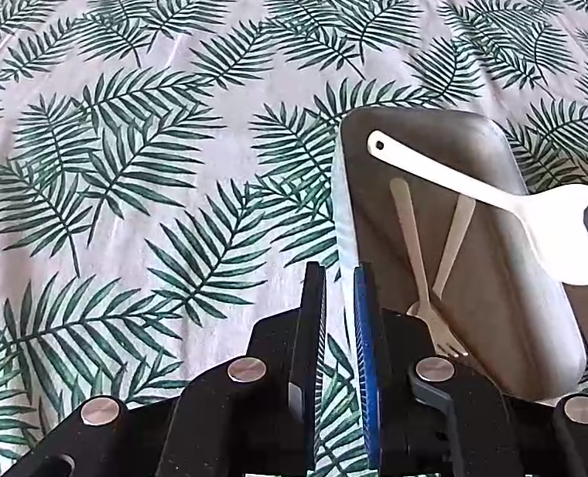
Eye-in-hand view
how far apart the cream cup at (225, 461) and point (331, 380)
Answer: No cream cup in view, so I can't say.
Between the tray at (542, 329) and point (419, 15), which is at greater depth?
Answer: Farther: point (419, 15)
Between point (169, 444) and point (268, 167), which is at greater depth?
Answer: Point (268, 167), I'd say.
